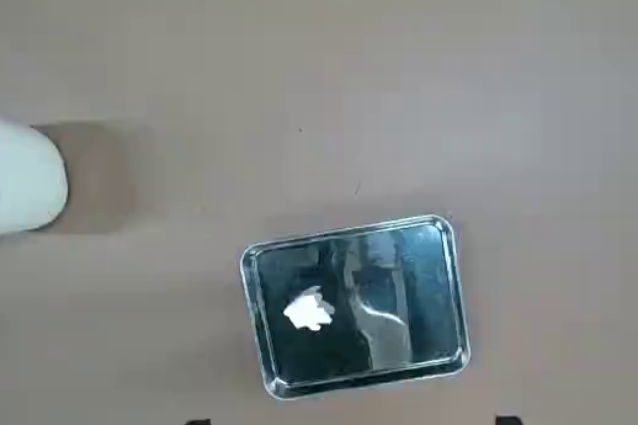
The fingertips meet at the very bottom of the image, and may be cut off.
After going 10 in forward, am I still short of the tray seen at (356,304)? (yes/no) Yes
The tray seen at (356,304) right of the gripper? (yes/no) No
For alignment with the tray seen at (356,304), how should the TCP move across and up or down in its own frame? Left: 1.1 in, down: 2.4 in
